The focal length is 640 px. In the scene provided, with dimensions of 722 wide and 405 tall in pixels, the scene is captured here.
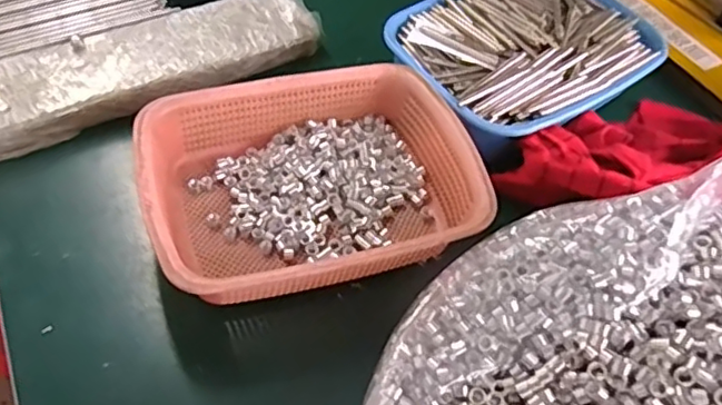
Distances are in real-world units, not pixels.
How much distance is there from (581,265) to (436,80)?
0.257 meters

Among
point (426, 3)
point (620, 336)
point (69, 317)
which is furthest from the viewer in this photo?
point (426, 3)

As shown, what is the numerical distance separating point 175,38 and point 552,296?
478 millimetres

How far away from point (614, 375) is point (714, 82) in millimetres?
492

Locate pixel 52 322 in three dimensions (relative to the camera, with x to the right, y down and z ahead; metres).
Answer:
(-0.255, 0.099, 0.510)

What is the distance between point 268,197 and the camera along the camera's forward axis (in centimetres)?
60.4

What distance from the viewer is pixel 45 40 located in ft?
2.156

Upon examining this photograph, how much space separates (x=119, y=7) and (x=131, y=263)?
1.069ft

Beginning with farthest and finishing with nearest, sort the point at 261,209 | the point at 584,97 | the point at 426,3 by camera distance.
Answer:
1. the point at 426,3
2. the point at 584,97
3. the point at 261,209

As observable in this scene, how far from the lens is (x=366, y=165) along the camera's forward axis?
2.079ft

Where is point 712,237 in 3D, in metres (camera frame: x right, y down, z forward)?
(0.261, 0.025, 0.505)

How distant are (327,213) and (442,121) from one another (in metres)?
0.143

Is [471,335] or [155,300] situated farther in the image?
[155,300]

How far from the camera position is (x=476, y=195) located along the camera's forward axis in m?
0.571

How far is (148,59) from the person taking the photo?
0.668 metres

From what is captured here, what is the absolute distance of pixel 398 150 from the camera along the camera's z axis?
2.146ft

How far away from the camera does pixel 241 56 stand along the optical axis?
2.266ft

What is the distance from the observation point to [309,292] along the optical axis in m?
0.566

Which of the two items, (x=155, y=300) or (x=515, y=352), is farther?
(x=155, y=300)

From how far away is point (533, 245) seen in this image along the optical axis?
51.7 centimetres

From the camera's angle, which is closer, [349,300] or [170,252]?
[170,252]

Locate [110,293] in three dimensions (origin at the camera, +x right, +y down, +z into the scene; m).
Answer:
(-0.216, 0.078, 0.535)

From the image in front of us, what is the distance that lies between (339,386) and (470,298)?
0.414ft
